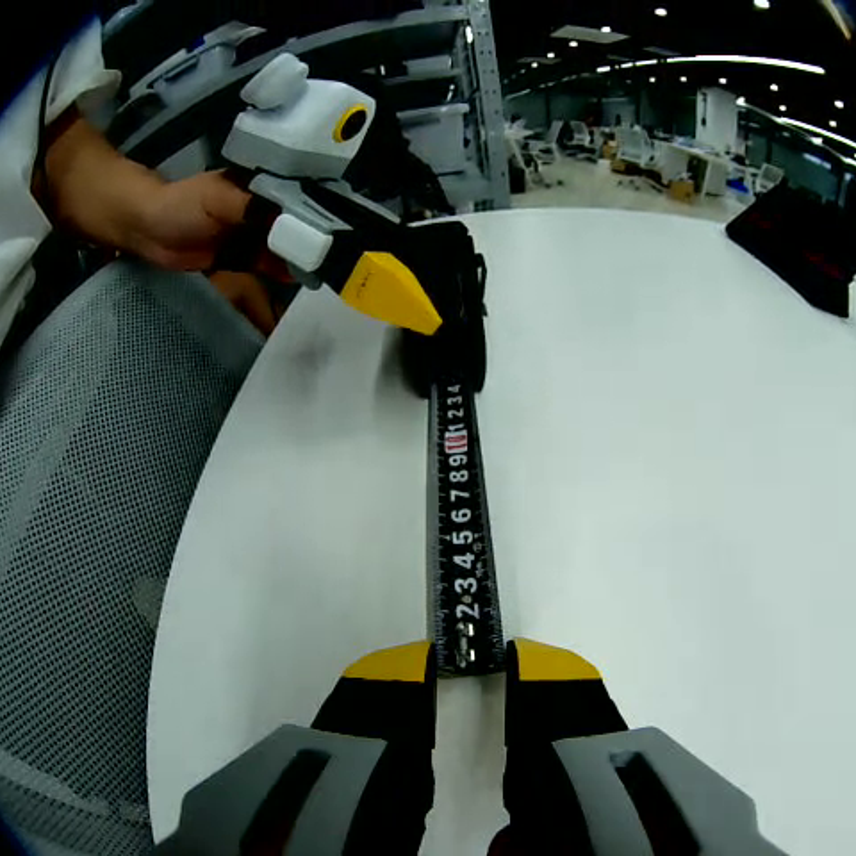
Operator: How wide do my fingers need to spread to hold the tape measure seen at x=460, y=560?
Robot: 2.2 centimeters
